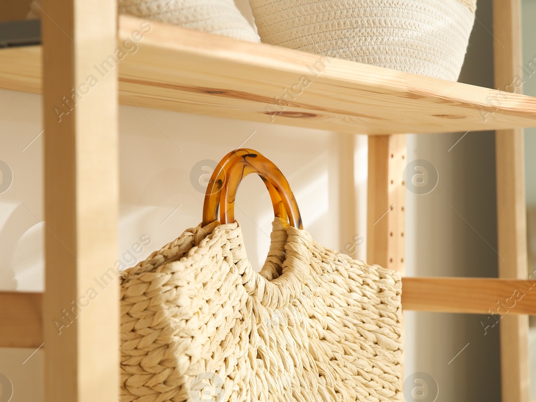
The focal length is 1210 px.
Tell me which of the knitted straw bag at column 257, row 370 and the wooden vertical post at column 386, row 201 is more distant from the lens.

wooden vertical post

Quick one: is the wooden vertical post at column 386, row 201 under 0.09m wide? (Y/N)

Y

